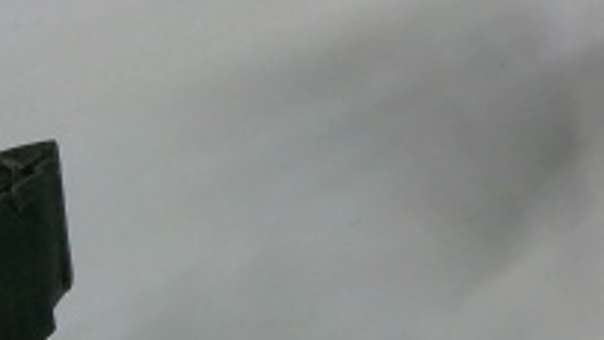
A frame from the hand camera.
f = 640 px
Prompt: How far is the surface at x=102, y=208 from where the picture was taken (centimetres)?
Response: ~22.6 centimetres

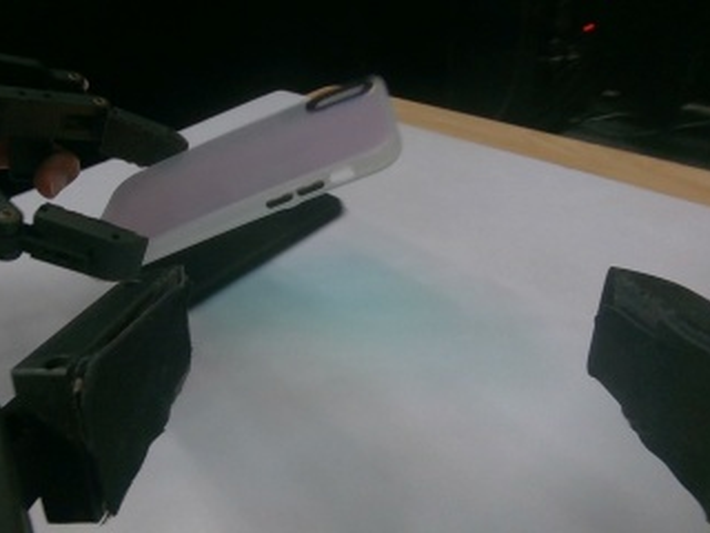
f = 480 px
Prompt: How far is the surface at x=418, y=58 from where the picture was taken (centimetres)?
Response: ~152.5 centimetres

